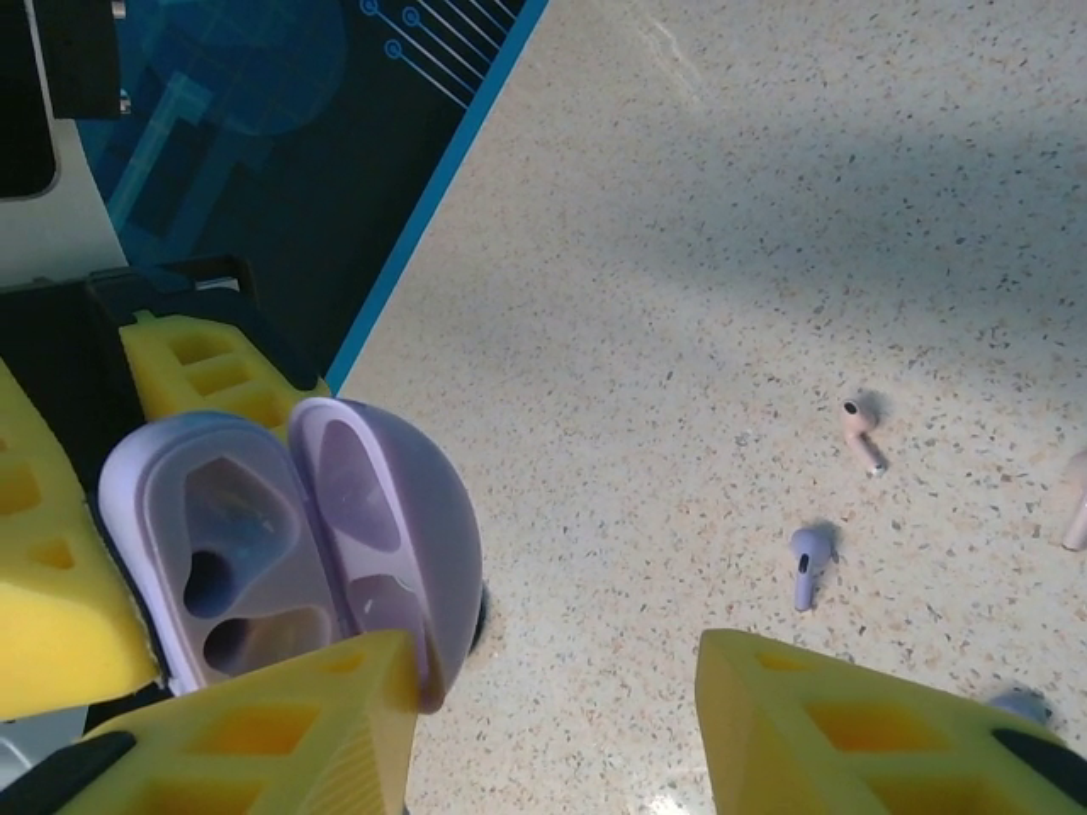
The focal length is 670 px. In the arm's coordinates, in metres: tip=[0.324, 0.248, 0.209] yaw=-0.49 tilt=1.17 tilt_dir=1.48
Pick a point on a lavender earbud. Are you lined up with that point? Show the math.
Lavender earbud: at (811, 566)
Where the gripper would land if lowered vertically: (555, 661)
Offset right in the image: about -0.033 m (as if seen from straight overhead; perspective puts the point's pixel right of the landing spot)
Offset up in the image: about 0.066 m
Image right, in the arm's axes = (cos(yaw), sin(yaw)) = (cos(-0.49), sin(-0.49)) = (0.882, -0.471)
Image up, in the arm's axes = (-sin(yaw), cos(yaw)) = (0.471, 0.882)
Move = offset right * image right + offset up * image up = -0.033 * (0.882, -0.471) + 0.066 * (0.471, 0.882) = (0.002, 0.074) m
Target = tip + move = (0.324, 0.248) + (0.002, 0.074) = (0.326, 0.322) m
Distance to move = sqrt(0.002^2 + 0.074^2) = 0.074 m
Lined up (within 0.02 m)? 0.074 >= 0.02, so no
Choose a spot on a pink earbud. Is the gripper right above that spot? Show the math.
Pink earbud: at (861, 430)
Where the gripper would land if lowered vertically: (555, 661)
Offset right in the image: about -0.001 m
Offset up in the image: about 0.117 m
Image right, in the arm's axes = (cos(yaw), sin(yaw)) = (cos(-0.49), sin(-0.49)) = (0.882, -0.471)
Image up, in the arm's axes = (-sin(yaw), cos(yaw)) = (0.471, 0.882)
Move = offset right * image right + offset up * image up = -0.001 * (0.882, -0.471) + 0.117 * (0.471, 0.882) = (0.054, 0.104) m
Target = tip + move = (0.324, 0.248) + (0.054, 0.104) = (0.378, 0.352) m
Distance to move = sqrt(0.054^2 + 0.104^2) = 0.117 m
Lined up (within 0.02 m)? 0.117 >= 0.02, so no
